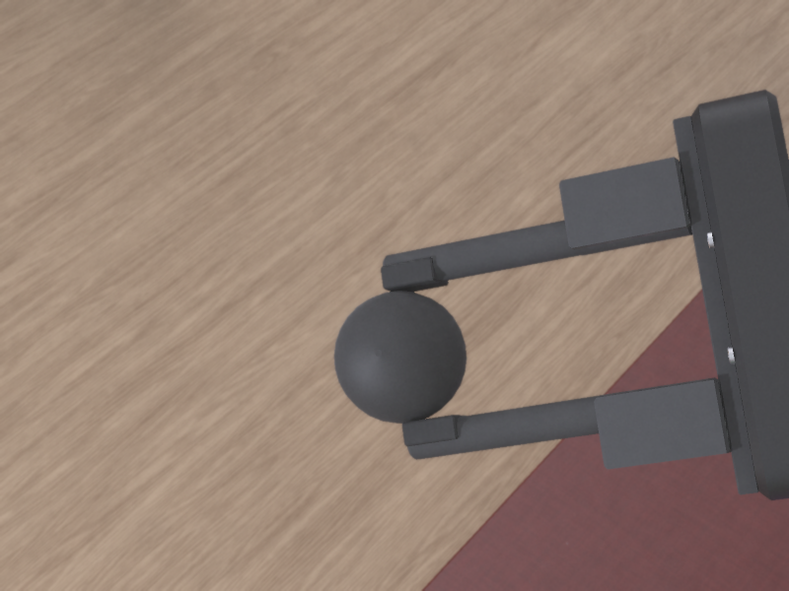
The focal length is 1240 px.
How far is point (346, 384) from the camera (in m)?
0.390
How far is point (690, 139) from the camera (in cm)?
37.2
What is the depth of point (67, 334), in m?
1.716
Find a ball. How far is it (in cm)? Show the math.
Position in the image: (399, 357)
Endpoints: (334, 357), (466, 357)
Size in pixels = 466 - 334 = 132 px
Physical size ≈ 4.1 cm
Depth = focal length × physical size / size in pixels = 1240 × 4.1 / 132 = 38.5 cm
